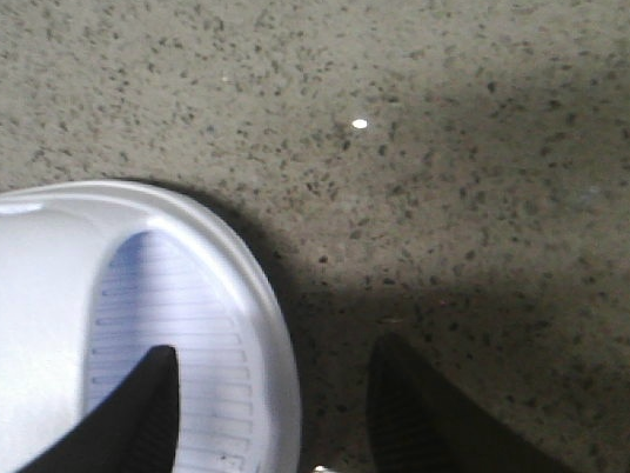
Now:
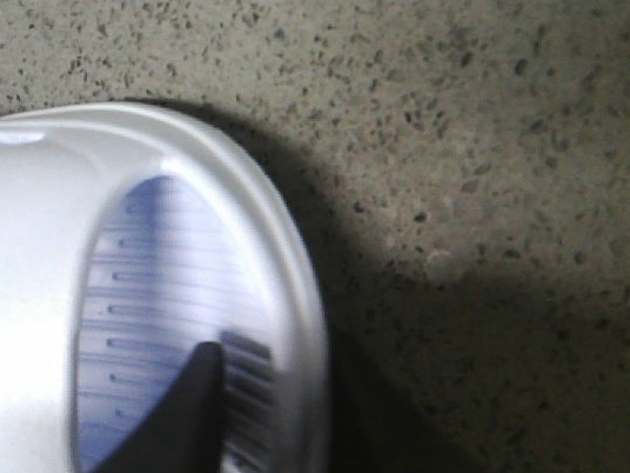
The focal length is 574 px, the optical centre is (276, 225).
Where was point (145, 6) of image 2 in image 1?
[100, 108]
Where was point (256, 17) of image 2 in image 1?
[192, 116]
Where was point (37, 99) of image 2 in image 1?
[2, 183]
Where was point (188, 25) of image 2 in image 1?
[137, 122]
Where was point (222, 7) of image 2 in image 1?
[164, 109]
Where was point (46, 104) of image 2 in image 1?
[11, 186]
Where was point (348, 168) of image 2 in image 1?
[268, 226]
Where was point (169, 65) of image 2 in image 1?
[122, 152]
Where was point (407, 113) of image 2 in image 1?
[308, 184]
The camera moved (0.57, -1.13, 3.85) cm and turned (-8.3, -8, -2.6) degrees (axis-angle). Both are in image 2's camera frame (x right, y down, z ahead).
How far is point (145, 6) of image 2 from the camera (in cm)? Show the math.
Same point in image 1: (100, 108)
Lens distortion: small
Corrected for the turn = (100, 108) rotated by (8.3, 8, 2.6) degrees = (187, 17)
Disparity in x = 187 - 145 = 42 px
Pixels from centre = 187 - 276 = -89 px
Depth = (focal length * move right - pixels from centre * move ahead) / disparity = (574 * 0.57 - (-89) * 3.85) / 42 = (327.18 - (-342.65)) / 42 = 669.83 / 42 = 15.9 cm
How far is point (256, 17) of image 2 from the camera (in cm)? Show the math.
Same point in image 1: (192, 116)
Lens distortion: small
Corrected for the turn = (192, 116) rotated by (8.3, 8, 2.6) degrees = (278, 26)
Disparity in x = 278 - 256 = 22 px
Pixels from centre = 278 - 276 = 2 px
Depth = (focal length * move right - pixels from centre * move ahead) / disparity = (574 * 0.57 - 2 * 3.85) / 22 = (327.18 - 7.7) / 22 = 319.48 / 22 = 14.5 cm
